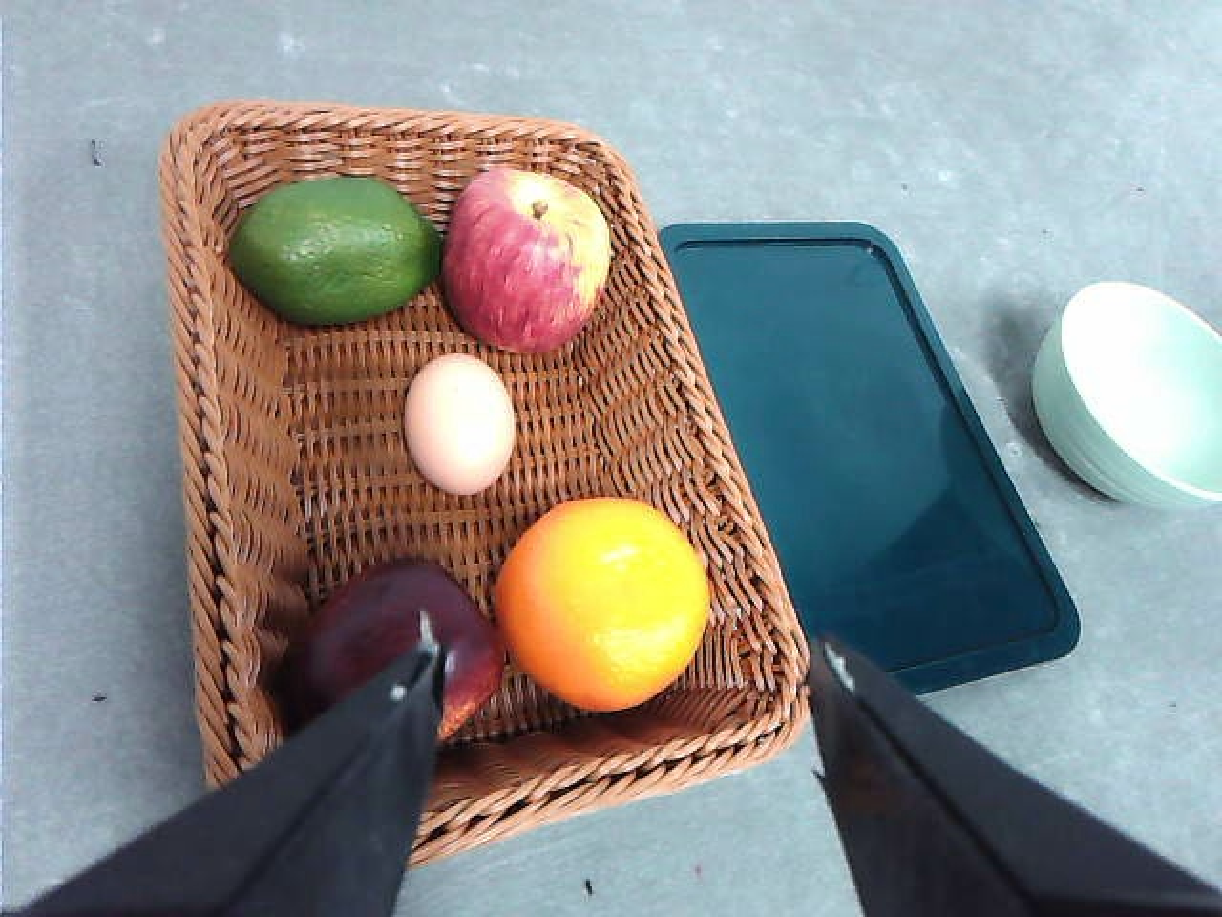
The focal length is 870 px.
Prompt: Work out whether the egg or the dark purple fruit is the more distant one.
Response: The egg.

Prompt: What gripper opening do I need for the red-yellow apple? Roughly is fine. Say it as you would aloud.
Response: Seven centimetres.

Prompt: Could you tell me whether the green avocado would fit into a gap 11 centimetres wide?
Response: Yes.

Prompt: What distance separates the basket from the camera? Roughly is fine. Say it as you would aloud.
Response: Twenty-eight centimetres.

Prompt: How long is the green avocado please? Roughly is fine. Say it as you would aloud.
Response: Eight centimetres.

Prompt: Depth of the green avocado from the viewer? Roughly is fine. Say it as you would aloud.
Response: Thirty-four centimetres.

